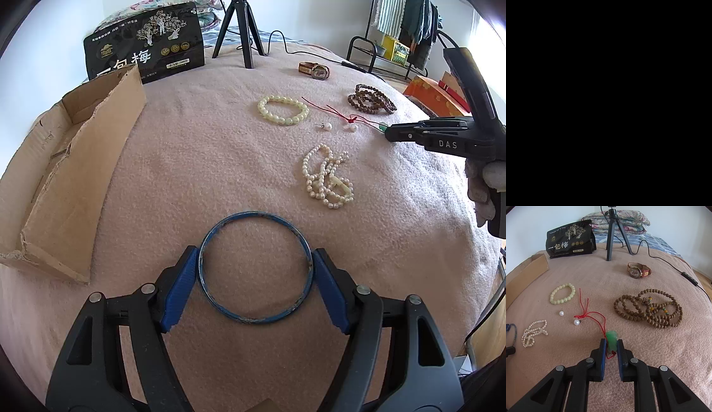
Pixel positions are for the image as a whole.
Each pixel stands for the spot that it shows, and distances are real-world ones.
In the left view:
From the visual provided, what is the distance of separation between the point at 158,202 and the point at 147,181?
27mm

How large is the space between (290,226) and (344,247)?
4.0 cm

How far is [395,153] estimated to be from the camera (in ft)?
0.590

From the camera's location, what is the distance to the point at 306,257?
0.114 meters

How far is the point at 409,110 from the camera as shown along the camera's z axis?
10.56 inches

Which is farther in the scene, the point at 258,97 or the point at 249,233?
the point at 258,97

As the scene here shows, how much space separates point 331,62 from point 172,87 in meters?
0.401

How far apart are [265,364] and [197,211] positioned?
0.106m

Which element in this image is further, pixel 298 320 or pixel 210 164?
pixel 210 164

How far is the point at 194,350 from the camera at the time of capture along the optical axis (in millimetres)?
81

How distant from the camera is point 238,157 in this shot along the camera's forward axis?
0.159 meters

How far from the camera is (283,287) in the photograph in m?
0.104

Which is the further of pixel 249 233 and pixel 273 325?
pixel 249 233

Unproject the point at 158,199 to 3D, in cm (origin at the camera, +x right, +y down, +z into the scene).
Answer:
(-7.2, 0.0, 13.4)

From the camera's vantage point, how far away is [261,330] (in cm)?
9.0

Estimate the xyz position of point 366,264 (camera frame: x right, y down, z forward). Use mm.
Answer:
(75, 43, 110)

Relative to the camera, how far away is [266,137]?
175mm

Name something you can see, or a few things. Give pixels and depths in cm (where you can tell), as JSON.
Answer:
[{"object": "clothes rack", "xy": [401, 31]}, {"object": "black snack bag", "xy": [146, 44]}, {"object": "blue bangle", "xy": [255, 268]}, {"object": "open cardboard box", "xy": [73, 177]}, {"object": "tripod", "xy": [244, 31], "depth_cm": 27.5}]
